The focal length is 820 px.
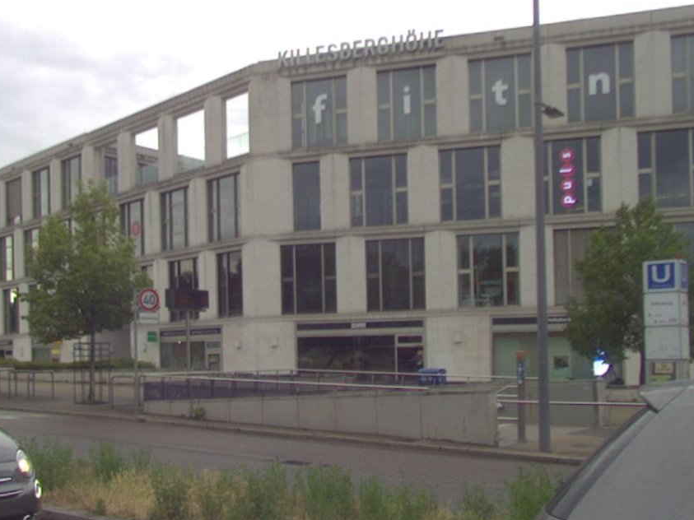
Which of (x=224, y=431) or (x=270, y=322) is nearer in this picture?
(x=224, y=431)

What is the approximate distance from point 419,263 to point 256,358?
898cm

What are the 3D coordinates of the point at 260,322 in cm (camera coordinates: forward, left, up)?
(4023, 428, -298)

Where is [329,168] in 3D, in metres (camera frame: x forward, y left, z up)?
(40.48, 0.91, 4.30)

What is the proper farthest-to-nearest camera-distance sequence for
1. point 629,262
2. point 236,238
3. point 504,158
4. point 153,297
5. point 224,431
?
point 236,238 → point 504,158 → point 629,262 → point 153,297 → point 224,431

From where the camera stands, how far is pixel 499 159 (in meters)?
39.6

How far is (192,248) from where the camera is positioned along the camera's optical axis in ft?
145

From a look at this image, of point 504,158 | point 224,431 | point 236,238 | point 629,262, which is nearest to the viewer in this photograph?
point 224,431

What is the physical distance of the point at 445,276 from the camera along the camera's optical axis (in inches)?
1538

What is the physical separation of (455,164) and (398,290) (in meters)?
6.26

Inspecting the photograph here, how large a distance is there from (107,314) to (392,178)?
62.7 ft

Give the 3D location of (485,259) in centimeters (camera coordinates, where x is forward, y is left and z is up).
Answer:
(4355, -691, -5)

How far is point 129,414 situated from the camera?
814 inches

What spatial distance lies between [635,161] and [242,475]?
102ft

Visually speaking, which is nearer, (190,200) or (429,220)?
(429,220)

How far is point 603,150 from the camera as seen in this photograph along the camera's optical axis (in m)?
38.6

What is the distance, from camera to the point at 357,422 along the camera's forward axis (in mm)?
16834

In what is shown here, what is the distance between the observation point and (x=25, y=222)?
56.9 metres

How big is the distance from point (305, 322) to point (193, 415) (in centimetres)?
2052

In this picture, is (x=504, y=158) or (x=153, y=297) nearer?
(x=153, y=297)

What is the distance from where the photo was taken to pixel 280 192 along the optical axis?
4079cm

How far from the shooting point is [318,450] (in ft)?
49.2

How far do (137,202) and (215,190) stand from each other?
24.0ft
